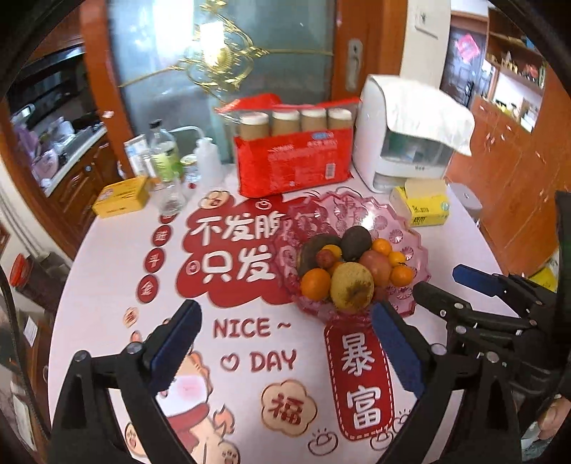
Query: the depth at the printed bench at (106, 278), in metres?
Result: 0.363 metres
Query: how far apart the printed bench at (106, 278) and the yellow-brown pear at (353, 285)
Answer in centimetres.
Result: 48.9 centimetres
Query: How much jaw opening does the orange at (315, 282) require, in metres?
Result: 0.042 metres
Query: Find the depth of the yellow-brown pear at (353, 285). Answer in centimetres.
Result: 27.4 centimetres
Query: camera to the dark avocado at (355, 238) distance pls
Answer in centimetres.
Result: 36.2 centimetres
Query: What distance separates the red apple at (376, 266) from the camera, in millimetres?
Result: 320 millimetres
